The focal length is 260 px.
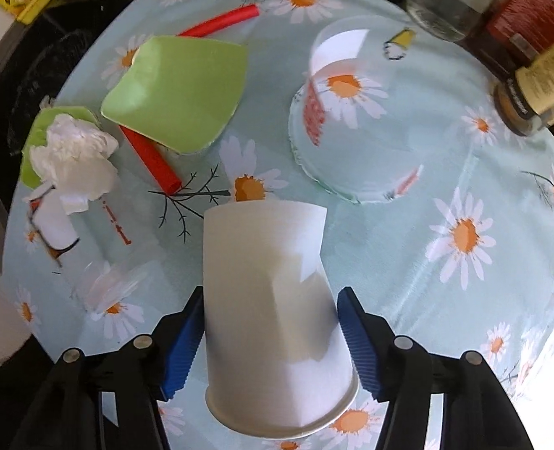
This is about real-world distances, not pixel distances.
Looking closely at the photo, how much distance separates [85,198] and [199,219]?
0.263 feet

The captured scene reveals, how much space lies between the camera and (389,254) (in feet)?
0.473

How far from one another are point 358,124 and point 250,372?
14.8 centimetres

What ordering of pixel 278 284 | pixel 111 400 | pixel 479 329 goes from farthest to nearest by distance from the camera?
pixel 111 400
pixel 479 329
pixel 278 284

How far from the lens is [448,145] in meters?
0.143

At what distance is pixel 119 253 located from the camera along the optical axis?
0.158m

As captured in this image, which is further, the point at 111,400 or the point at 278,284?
the point at 111,400

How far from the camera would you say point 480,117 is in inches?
5.53

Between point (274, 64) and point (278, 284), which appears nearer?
point (278, 284)

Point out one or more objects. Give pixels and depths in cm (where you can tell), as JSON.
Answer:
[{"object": "white paper cup", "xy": [274, 320], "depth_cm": 9.1}, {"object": "bench", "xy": [463, 308], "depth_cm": 13.8}, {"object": "clear plastic cup", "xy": [77, 244]}]

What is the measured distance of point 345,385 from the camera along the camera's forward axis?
9.4cm

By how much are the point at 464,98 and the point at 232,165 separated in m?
0.184

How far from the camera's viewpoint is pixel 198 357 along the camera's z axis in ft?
0.498

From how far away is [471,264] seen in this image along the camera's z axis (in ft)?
0.455

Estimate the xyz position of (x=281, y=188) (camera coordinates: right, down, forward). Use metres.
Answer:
(0.002, -0.021, 0.151)

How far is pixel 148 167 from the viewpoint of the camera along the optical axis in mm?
152

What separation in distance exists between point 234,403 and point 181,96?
178 mm

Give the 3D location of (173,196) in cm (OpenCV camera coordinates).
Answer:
(-6.6, -1.8, 15.6)
